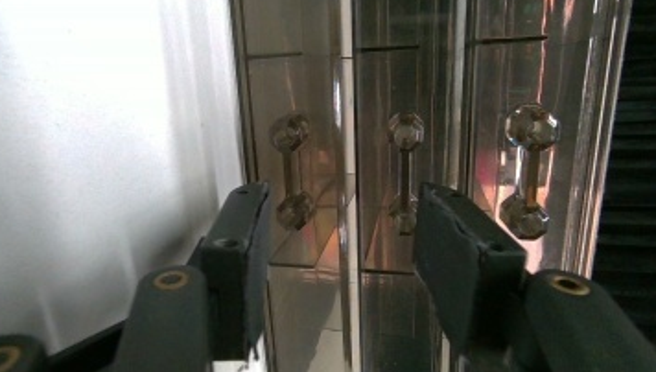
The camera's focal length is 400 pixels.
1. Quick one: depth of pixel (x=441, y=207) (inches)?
Around 3.4 inches
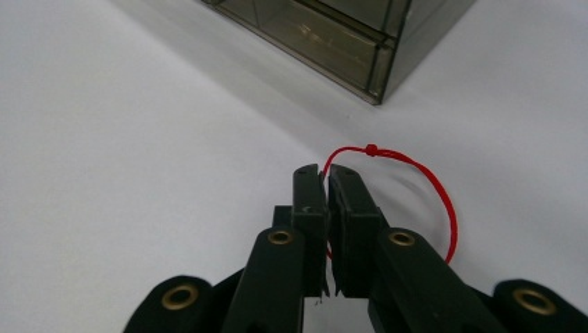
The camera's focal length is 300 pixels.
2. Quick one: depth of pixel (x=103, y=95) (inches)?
Around 6.2 inches
